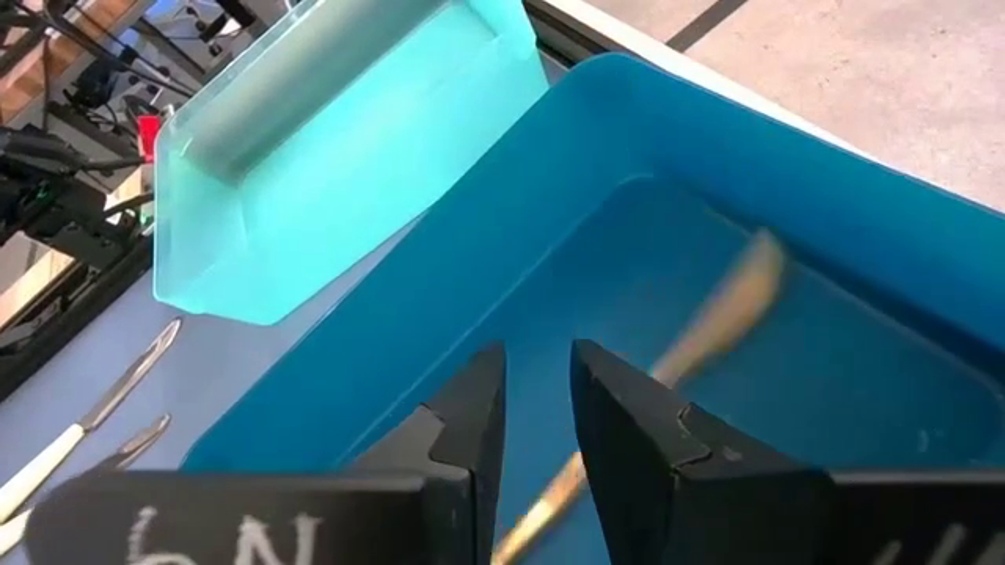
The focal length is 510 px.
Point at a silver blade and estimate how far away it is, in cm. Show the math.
Location: (145, 361)
Edge pixels: (85, 428), (181, 322)
Size in the image = √((181 − 85)² + (428 − 322)²) = 143 px
Real size ≈ 10.3 cm
Distance from the camera = focal length × real size ÷ size in the image = 510 × 10.3 ÷ 143 = 36.7 cm
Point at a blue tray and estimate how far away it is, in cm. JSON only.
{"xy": [577, 244], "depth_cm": 24.6}
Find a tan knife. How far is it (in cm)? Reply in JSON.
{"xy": [33, 473], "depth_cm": 37.2}
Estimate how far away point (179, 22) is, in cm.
291.8
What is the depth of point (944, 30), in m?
1.085
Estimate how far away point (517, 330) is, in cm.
24.1
